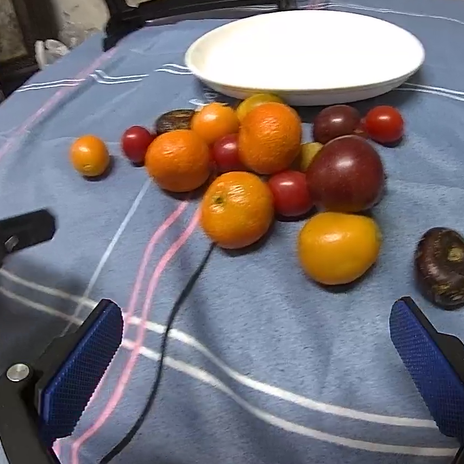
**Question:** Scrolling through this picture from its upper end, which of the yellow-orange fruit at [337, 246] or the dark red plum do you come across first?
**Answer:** the dark red plum

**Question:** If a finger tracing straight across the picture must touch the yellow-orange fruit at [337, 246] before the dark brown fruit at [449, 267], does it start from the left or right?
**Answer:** left

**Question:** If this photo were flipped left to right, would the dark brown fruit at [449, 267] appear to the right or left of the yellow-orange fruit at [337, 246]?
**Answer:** left

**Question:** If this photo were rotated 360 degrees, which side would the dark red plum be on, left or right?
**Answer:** right

